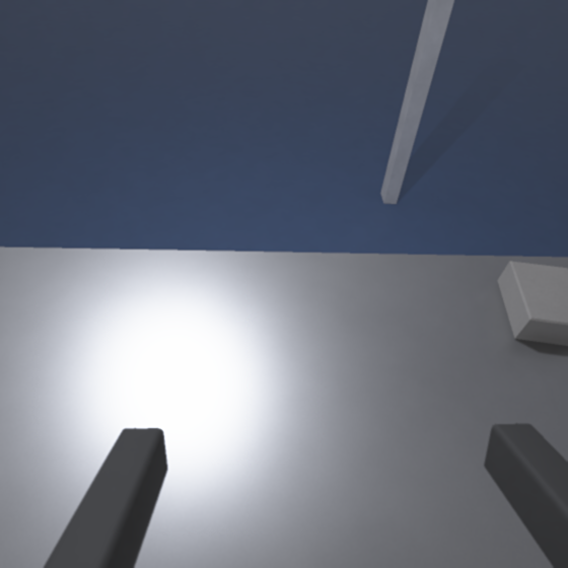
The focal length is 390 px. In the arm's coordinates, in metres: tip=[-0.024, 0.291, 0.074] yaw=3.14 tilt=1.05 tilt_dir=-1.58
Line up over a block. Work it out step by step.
Block: at (537, 301)
Going straight down, the gripper lands at: (305, 520)
Gap right in the image ≈ 0.105 m
Gap up in the image ≈ 0.079 m
Image right, in the arm's axes = (cos(yaw), sin(yaw)) = (cos(3.14), sin(3.14)) = (-1.000, 0.002)
Image up, in the arm's axes = (-sin(yaw), cos(yaw)) = (-0.002, -1.000)
Move = gap right · image right + gap up · image up = 0.105 · (-1.000, 0.002) + 0.079 · (-0.002, -1.000) = (-0.105, -0.079) m
New position = tip + move = (-0.024, 0.291) + (-0.105, -0.079) = (-0.129, 0.212) m
Distance to move = √((-0.105)² + (-0.079)²) = 0.131 m
Lined up before moving (within 0.02 m)? 0.131 ≥ 0.02, so no
